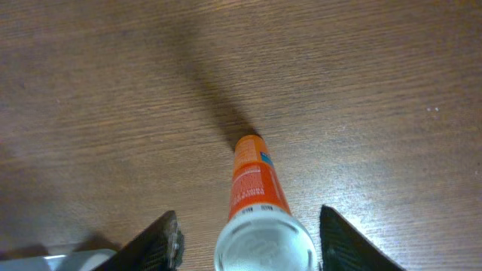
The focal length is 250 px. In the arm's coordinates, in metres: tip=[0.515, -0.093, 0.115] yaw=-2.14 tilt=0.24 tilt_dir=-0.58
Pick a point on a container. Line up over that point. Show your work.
Container: pixel (265, 242)
Going straight down, the gripper lands at: (238, 224)
Error right in the picture ≈ 0.008 m
Error up in the picture ≈ 0.005 m (measured in the arm's xy plane; from this camera angle, the point appears below the landing spot)
Picture right, in the arm's axes = (cos(yaw), sin(yaw)) = (cos(-2.14), sin(-2.14)) = (-0.539, -0.842)
Picture up, in the arm's axes = (-sin(yaw), cos(yaw)) = (0.842, -0.539)
Move = error right · picture right + error up · picture up = 0.008 · (-0.539, -0.842) + 0.005 · (0.842, -0.539) = (0.000, -0.009) m
Goal = tip + move = (0.515, -0.093) + (0.000, -0.009) = (0.515, -0.102) m
Distance to move = √(0.000² + (-0.009)²) = 0.009 m
Lined up already (within 0.02 m)? 0.009 < 0.02, so yes
